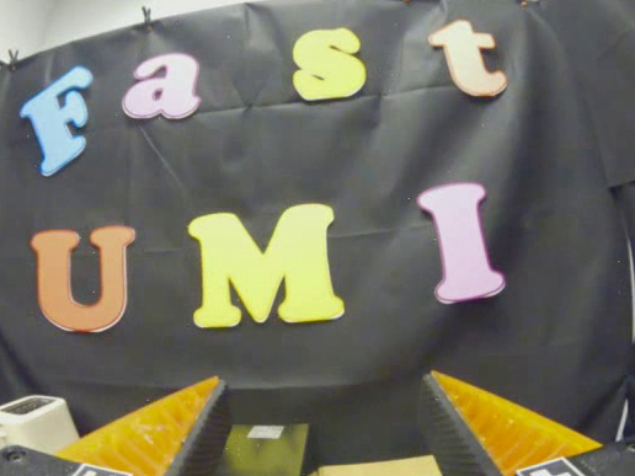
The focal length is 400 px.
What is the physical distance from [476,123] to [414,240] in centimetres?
38.6

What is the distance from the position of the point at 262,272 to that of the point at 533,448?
84.1 cm

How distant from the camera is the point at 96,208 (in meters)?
0.923

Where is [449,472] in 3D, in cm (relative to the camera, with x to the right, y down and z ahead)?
(4.3, 8.5, 10.0)

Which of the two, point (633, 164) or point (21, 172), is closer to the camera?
point (633, 164)

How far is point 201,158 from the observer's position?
3.107 ft

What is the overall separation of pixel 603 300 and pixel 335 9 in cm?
116.8

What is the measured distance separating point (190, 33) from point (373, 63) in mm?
553

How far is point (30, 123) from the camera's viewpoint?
36.27 inches

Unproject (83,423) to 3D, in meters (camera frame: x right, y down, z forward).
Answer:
(-0.617, 0.571, 0.814)

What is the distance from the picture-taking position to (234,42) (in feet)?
3.248

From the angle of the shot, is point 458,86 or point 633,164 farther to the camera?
point 458,86

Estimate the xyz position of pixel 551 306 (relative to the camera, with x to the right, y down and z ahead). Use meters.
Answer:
(0.566, 0.192, 0.829)

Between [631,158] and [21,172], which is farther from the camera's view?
[21,172]

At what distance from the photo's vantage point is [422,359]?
0.845 meters

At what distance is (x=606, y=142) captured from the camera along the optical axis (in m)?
0.798

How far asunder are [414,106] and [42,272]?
1.102 meters

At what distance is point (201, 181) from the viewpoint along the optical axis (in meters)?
0.940

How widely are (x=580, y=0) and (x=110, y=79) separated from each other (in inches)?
53.55

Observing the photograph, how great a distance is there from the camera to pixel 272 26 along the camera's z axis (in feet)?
3.246

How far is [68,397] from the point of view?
0.825 m
